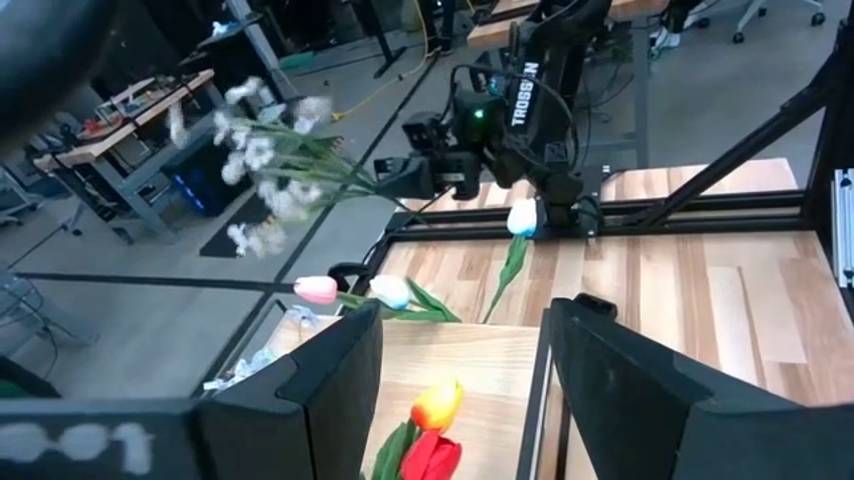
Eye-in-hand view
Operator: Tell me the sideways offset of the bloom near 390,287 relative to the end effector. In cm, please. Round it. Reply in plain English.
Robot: With respect to the gripper tips, the lateral displacement of the bloom near 390,287 is 6 cm to the left.
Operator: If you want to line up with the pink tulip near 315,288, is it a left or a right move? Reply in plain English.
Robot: Relative to the end effector, the pink tulip near 315,288 falls on the left.
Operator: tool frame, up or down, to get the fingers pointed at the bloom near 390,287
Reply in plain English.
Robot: For pointing at the bloom near 390,287, the required vertical shift in gripper coordinates is down.
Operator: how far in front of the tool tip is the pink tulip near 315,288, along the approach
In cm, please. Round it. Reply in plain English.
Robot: Ignoring sideways offset, the pink tulip near 315,288 is ahead of the fingertips along the gripper's pointing direction by 33 cm.
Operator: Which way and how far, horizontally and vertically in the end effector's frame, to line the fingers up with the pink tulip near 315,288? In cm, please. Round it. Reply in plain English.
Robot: Aligning the claw with the pink tulip near 315,288 in the gripper's own frame takes 14 cm to the left and 15 cm down.
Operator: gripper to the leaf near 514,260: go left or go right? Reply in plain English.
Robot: To grasp the leaf near 514,260, the jaws have to slide right.
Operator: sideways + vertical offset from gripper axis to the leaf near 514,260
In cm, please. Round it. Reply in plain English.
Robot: The sideways and vertical offset from the gripper's axis to the leaf near 514,260 is 9 cm to the right and 15 cm down.
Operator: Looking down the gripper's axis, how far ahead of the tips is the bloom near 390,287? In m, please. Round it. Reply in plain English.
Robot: Depth-wise, along the approach, the bloom near 390,287 lies in front of the fingers by 0.36 m.
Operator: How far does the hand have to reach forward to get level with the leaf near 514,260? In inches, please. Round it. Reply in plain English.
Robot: To be level with the leaf near 514,260, the gripper must still advance 16 in.
